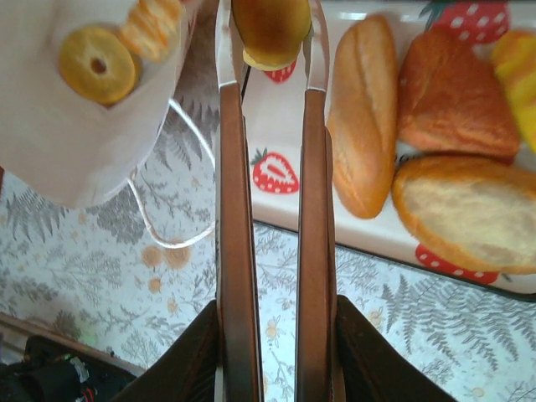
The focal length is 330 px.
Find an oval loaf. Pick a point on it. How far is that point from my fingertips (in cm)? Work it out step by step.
Where the fingertips would meet: at (276, 313), depth ≈ 9.6 cm
Oval loaf: at (364, 117), depth ≈ 29.5 cm
Forward = object depth − fingertip depth = 29.5 − 9.6 = 19.9 cm
Right of the fingertips ≈ 8.5 cm
Down from the fingertips ≈ -11.0 cm
Total distance = √(forward² + right² + down²) = √(19.9² + 8.5² + (-11.0)²) = 24.3 cm
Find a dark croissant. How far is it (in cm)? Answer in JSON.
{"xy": [456, 92], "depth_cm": 27.7}
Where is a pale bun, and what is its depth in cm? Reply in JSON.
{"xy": [469, 209], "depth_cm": 25.4}
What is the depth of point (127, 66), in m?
0.372
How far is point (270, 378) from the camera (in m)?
0.368
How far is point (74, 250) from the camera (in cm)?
48.8
